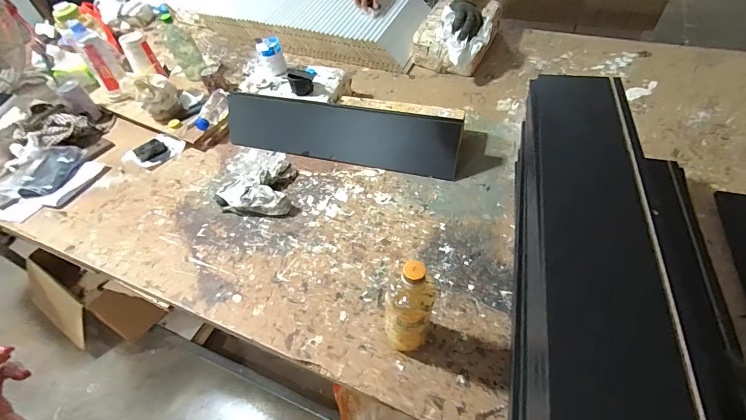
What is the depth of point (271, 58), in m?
0.996
